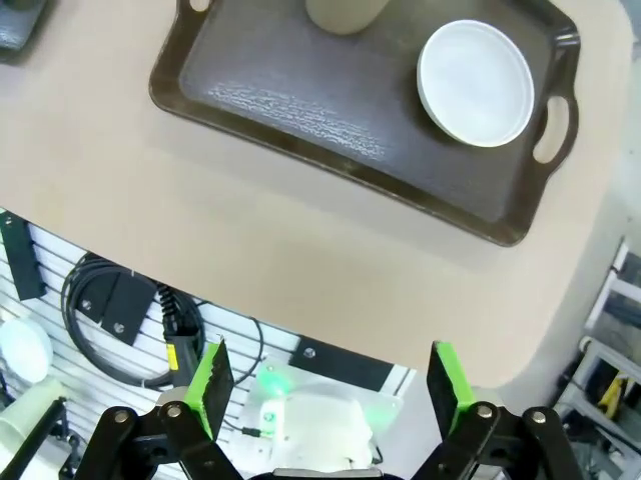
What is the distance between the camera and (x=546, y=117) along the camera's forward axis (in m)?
0.329

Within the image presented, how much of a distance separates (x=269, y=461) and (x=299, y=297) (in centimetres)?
30.7

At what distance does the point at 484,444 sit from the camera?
81 mm

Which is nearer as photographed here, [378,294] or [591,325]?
[378,294]

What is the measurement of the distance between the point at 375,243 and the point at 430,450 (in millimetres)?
1596

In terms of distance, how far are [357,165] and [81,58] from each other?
306mm

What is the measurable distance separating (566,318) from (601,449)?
3.016 ft

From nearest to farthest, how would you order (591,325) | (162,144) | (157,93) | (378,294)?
(157,93) → (162,144) → (378,294) → (591,325)

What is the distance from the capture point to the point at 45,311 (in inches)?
18.53

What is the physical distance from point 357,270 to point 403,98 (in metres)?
0.171

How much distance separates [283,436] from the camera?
45.2 centimetres

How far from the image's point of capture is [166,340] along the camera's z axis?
0.462m

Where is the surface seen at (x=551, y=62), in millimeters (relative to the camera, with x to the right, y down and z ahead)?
(260, -210, 315)

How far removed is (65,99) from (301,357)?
45.6cm

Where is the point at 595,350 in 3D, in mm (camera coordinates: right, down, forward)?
(1227, 461, 1255)

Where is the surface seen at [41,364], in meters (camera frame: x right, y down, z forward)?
(-0.449, 0.188, 0.438)

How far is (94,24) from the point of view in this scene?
27.1cm

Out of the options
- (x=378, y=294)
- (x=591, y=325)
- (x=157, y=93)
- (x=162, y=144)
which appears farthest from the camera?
(x=591, y=325)

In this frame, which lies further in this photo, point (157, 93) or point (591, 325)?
point (591, 325)

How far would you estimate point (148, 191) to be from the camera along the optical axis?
317 mm

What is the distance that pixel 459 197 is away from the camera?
341 millimetres

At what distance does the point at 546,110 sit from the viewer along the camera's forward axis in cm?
32.8

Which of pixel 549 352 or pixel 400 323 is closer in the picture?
pixel 400 323
